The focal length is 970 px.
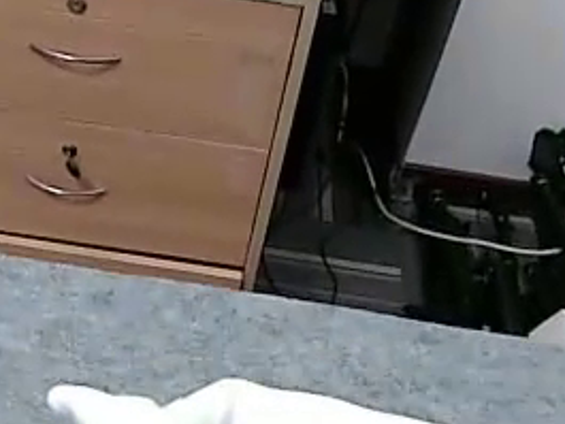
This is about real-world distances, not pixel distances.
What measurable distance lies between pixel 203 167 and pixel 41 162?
7.87 inches

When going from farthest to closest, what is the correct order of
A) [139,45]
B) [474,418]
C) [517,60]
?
[517,60] > [139,45] > [474,418]

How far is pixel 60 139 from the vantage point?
1.151m

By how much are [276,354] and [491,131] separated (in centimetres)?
121.8

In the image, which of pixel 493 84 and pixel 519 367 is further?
pixel 493 84

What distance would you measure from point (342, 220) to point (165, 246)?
1.460 ft

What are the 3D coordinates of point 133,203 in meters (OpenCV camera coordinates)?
(-0.184, -0.012, 1.194)

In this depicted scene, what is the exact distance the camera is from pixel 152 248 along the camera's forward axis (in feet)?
4.020

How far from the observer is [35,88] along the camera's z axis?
3.659ft

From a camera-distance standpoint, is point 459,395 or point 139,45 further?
point 139,45

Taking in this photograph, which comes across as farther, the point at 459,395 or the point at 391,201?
the point at 391,201

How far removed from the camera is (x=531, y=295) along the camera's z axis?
1.415 metres

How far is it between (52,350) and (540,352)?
0.224m

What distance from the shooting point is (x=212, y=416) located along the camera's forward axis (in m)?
0.137

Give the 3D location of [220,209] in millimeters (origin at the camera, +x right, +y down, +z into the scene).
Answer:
(-75, -3, 1187)

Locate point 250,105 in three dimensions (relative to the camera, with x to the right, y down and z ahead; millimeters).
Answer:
(-36, -119, 1104)

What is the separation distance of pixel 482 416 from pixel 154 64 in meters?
0.751

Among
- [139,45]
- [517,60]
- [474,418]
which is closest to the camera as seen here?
[474,418]

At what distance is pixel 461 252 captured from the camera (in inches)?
60.02

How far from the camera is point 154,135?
114.2 cm

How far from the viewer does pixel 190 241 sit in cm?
121.8

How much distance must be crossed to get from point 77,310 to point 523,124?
124.4cm

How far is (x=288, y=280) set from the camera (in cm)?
146.3
